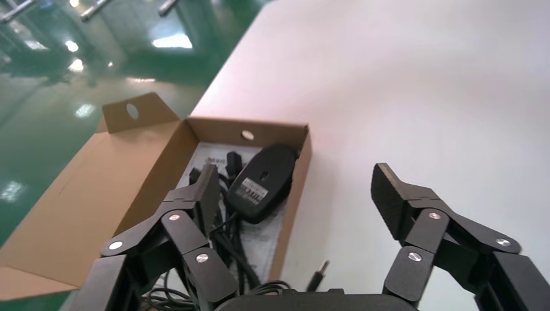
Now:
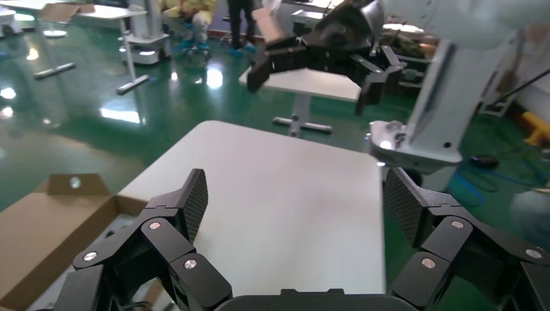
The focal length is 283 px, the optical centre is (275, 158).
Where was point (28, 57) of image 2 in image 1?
[72, 4]
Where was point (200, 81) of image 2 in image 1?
out of view
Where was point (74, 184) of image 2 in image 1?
[133, 114]
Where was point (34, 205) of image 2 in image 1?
[98, 149]
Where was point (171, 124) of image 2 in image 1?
[223, 35]
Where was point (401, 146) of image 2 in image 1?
out of view
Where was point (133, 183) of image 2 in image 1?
[203, 99]
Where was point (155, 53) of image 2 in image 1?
out of view
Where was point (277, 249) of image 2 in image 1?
[444, 158]
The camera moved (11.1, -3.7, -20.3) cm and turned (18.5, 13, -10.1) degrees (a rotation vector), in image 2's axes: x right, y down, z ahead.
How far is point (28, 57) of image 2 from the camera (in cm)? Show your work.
Same point in image 1: (72, 4)
Lens distortion: small
With the camera's turn undone = (72, 4) rotated by (-18.5, -13, 10.1) degrees = (22, 52)
Parallax in x = 22 - 28 = -6 px, too small to triangulate
Depth ≈ 385.1 cm
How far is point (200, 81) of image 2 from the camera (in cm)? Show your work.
Same point in image 1: out of view, so can't triangulate
Depth ≈ 359.2 cm
